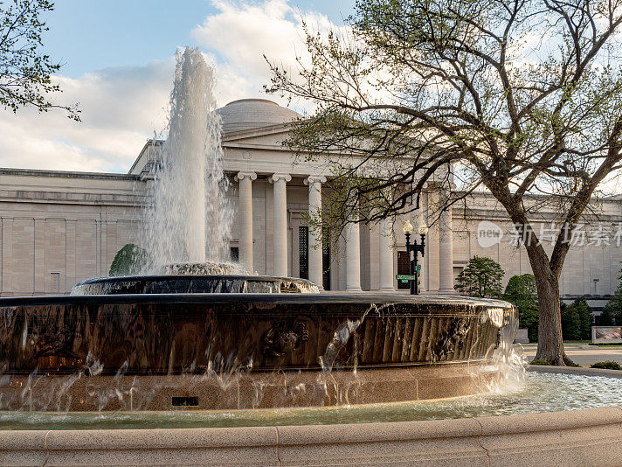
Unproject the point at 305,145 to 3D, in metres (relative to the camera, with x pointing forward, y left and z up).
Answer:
(22.52, 0.19, 2.91)

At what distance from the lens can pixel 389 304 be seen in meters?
7.82

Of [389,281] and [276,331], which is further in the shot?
[389,281]

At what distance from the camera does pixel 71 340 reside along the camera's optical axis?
7.43m

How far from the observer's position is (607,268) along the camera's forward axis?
77855mm

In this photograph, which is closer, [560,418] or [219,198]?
[560,418]

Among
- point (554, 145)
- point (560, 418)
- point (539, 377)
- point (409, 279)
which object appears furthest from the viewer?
point (409, 279)

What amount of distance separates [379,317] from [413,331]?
1.93 ft

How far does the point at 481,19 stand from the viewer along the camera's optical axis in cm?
2081

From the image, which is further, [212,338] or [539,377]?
[539,377]

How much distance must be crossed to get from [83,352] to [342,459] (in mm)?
3433

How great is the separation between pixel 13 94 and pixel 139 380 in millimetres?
10406

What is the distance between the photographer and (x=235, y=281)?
395 inches

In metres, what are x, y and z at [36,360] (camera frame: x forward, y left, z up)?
(7.52, 3.02, -1.40)

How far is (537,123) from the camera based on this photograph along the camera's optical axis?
18.2 metres

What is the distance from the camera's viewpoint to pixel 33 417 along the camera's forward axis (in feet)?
23.6

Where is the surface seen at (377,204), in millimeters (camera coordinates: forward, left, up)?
(23124, -2276, 996)

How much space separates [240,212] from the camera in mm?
55564

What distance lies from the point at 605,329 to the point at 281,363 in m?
45.8

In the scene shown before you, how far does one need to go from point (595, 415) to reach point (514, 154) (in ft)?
46.4

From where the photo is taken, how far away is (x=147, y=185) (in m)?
59.6

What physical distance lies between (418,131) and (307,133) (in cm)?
360

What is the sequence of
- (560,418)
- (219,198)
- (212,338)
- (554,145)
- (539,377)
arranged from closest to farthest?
(560,418)
(212,338)
(539,377)
(554,145)
(219,198)
